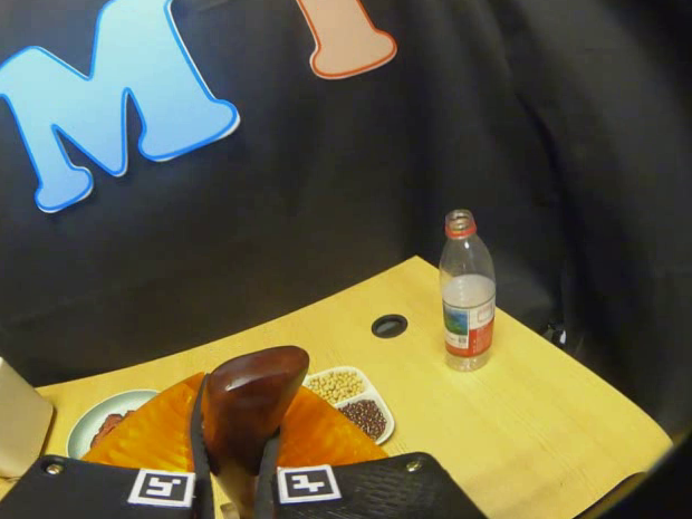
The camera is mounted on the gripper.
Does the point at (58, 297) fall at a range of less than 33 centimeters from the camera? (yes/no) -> no
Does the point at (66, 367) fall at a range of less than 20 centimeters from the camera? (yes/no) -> no
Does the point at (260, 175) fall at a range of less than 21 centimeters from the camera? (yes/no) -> no
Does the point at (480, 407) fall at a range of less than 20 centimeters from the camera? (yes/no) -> no
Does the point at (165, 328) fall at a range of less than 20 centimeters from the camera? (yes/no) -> no
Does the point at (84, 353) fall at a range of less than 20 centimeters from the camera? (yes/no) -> no
